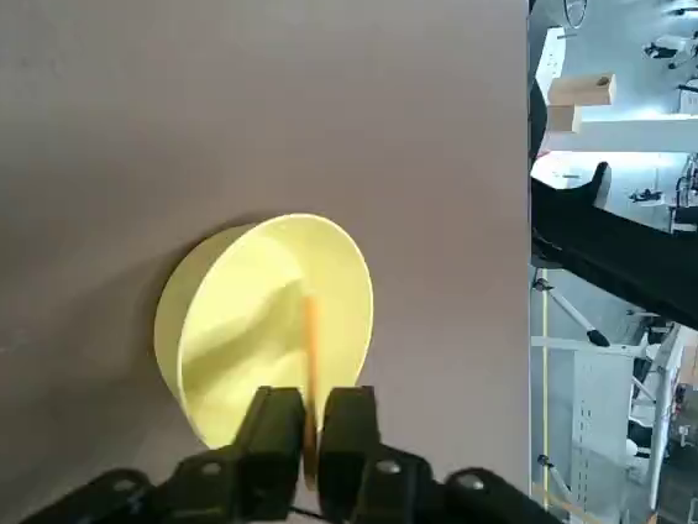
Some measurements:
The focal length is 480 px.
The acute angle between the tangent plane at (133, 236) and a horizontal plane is 0 deg.
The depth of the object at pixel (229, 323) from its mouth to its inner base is 4.4cm.
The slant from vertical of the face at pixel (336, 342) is 24 deg.
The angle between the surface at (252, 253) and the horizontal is 7 deg.
